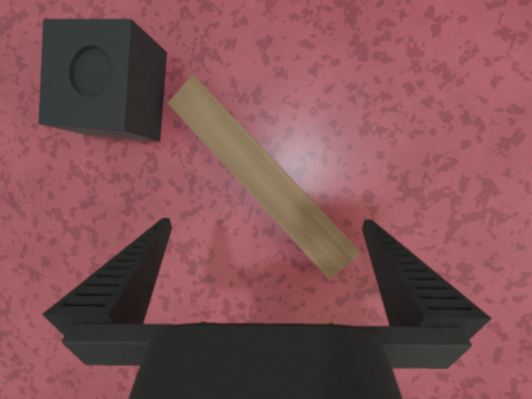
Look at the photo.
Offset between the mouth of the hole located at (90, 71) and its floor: 0.004 metres
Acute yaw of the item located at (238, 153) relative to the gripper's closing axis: 46°
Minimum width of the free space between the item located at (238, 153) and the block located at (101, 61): 0.011 metres
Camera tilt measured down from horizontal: 80°
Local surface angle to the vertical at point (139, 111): 0°
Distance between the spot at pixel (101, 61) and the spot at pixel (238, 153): 0.103 metres
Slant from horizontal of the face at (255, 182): 0°
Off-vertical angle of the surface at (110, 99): 90°
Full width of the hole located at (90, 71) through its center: 0.032 metres
